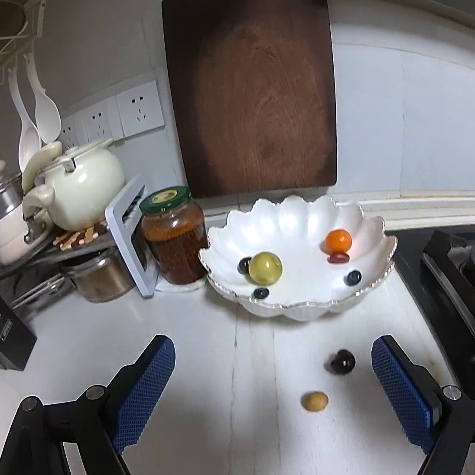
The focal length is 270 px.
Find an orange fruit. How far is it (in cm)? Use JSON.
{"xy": [337, 242], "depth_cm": 41.5}
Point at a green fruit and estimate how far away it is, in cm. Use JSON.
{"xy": [265, 266], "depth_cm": 36.9}
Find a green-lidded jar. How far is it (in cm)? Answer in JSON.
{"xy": [173, 229], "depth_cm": 36.0}
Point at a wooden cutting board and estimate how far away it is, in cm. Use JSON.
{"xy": [250, 64], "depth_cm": 32.9}
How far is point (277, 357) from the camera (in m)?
0.304
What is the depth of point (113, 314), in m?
0.385
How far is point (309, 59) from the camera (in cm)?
32.5
